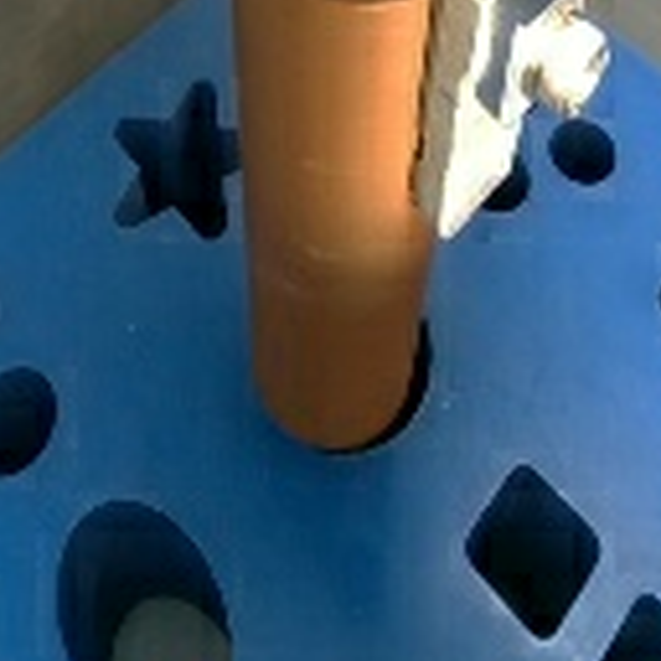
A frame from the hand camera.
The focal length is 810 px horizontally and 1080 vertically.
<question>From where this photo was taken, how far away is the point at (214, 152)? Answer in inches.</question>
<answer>9.9 inches or so.</answer>
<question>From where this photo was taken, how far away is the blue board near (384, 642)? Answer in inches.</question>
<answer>6.8 inches or so.</answer>
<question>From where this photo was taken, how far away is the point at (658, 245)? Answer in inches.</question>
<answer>8.4 inches or so.</answer>
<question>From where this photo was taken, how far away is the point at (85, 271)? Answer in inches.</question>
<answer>8.5 inches or so.</answer>
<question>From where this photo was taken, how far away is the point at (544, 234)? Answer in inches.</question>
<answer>8.5 inches or so.</answer>
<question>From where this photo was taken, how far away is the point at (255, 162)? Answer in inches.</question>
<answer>5.3 inches or so.</answer>
